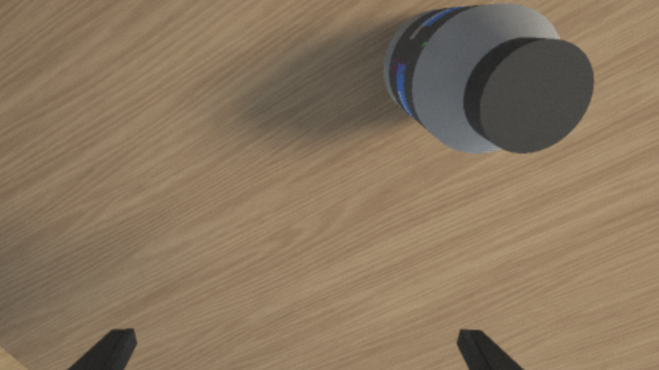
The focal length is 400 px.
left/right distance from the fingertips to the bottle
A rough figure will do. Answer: Approximately 2 in right.
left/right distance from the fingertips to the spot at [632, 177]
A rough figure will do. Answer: Approximately 7 in right.
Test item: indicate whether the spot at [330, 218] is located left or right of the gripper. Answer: For the spot at [330, 218], it's right.
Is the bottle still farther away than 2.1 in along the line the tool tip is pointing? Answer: No.
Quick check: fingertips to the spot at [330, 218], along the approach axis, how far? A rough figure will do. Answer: Estimated 5 in.
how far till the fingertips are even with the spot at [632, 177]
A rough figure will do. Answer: Roughly 5 in ahead of the tips.
